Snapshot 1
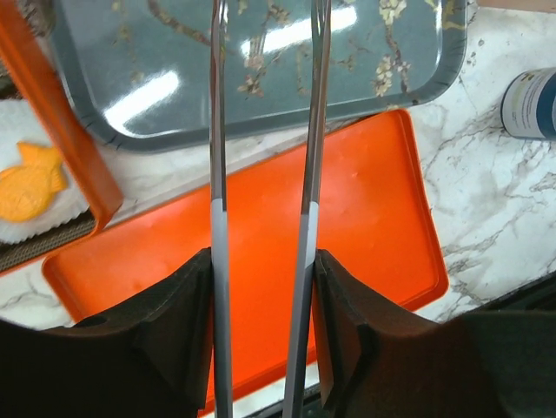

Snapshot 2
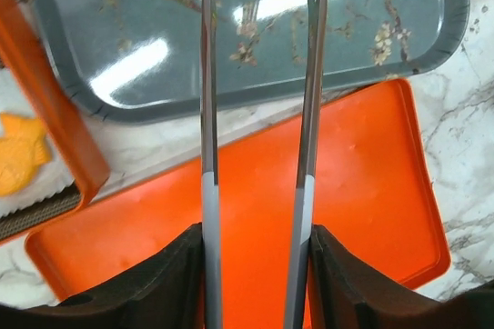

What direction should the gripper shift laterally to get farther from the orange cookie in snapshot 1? Right
